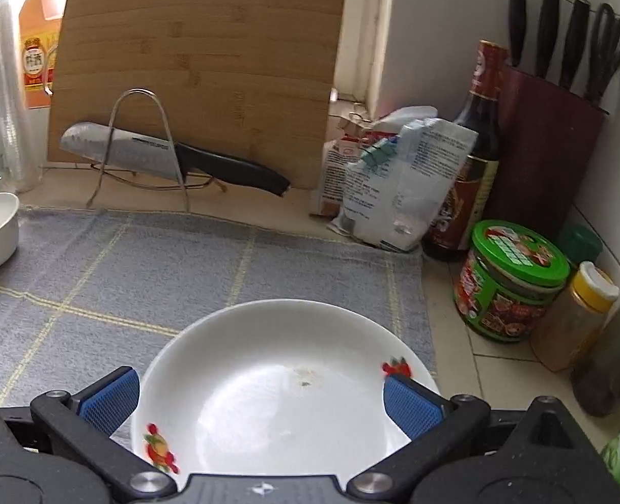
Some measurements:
> Which one is deeper in the image, the surface at (351,421) or the surface at (402,387)?
the surface at (351,421)
> Out of the surface at (218,361) and the surface at (136,181), which is closer in?
the surface at (218,361)
> Tell me how far into the scene the surface at (106,66) sits, measured from the camera.
0.355 m
